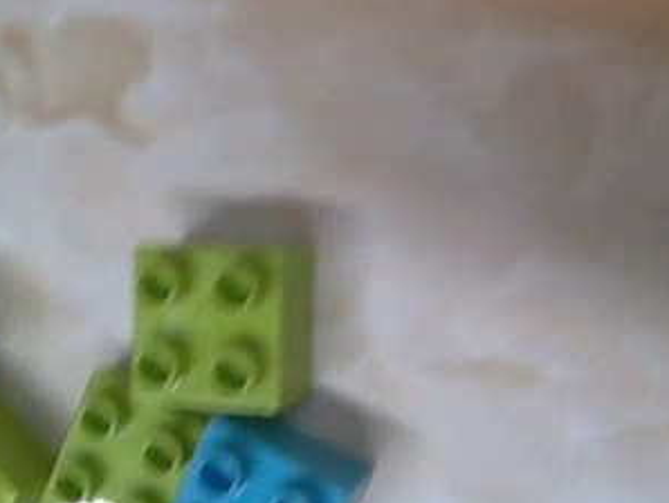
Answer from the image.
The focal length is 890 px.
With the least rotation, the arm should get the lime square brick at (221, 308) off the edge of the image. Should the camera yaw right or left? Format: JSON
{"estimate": "right"}
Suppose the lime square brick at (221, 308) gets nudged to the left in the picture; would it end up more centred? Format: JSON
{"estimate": "no"}
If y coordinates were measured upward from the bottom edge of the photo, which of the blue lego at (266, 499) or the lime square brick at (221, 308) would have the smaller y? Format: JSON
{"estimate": "the blue lego"}
